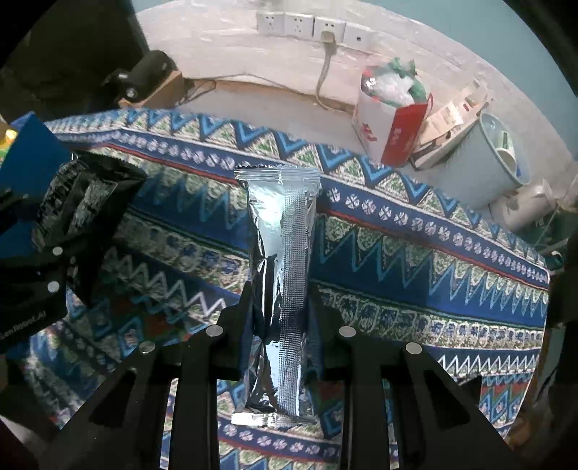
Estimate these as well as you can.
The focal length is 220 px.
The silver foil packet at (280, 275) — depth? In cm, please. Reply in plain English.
The silver foil packet at (280, 275) appears at a camera distance of 10.2 centimeters.
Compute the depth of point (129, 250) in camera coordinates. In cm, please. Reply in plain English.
Seen from the camera, point (129, 250) lies at a depth of 15.8 centimeters.
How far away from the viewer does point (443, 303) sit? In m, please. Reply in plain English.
Measured from the camera, point (443, 303) is 0.144 meters away.
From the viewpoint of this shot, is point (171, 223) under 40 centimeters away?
yes
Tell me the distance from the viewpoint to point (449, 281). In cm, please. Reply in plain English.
The distance between the lens and point (449, 281) is 14.4 centimeters.
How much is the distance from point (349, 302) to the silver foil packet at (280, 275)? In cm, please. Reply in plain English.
The direct distance between point (349, 302) and the silver foil packet at (280, 275) works out to 7.8 centimeters.
